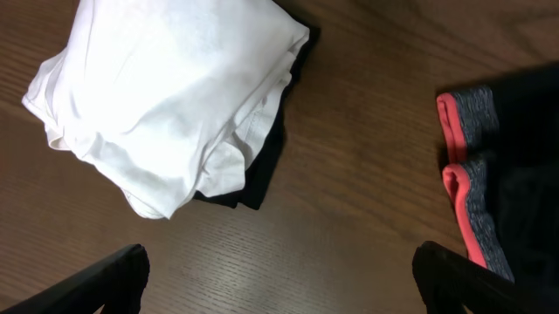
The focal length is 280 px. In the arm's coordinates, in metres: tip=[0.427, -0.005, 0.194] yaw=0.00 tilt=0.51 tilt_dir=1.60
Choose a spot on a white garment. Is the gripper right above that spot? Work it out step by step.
White garment: at (152, 98)
Spot straight below the gripper: (283, 199)
Error right in the image ~ -0.103 m
Error up in the image ~ 0.084 m
Image right, in the arm's axes = (cos(yaw), sin(yaw)) = (cos(0.00), sin(0.00)) = (1.000, 0.000)
Image up, in the arm's axes = (-sin(yaw), cos(yaw)) = (0.000, 1.000)
Move = error right * image right + error up * image up = -0.103 * (1.000, 0.000) + 0.084 * (0.000, 1.000) = (-0.103, 0.084) m
Goal = tip + move = (0.427, -0.005) + (-0.103, 0.084) = (0.324, 0.079) m
Distance to move = sqrt((-0.103)**2 + 0.084**2) = 0.133 m
Lined up (within 0.02 m)? 0.133 >= 0.02, so no
